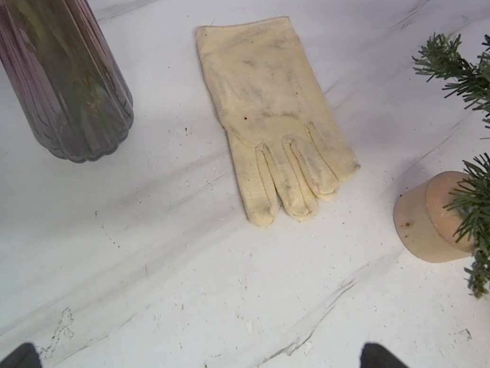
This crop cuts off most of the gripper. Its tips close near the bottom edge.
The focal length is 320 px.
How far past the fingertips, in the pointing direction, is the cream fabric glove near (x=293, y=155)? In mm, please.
Roughly 264 millimeters.
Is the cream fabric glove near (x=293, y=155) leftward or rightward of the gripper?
Confirmed: right.
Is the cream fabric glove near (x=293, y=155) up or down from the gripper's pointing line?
The gripper should go down.
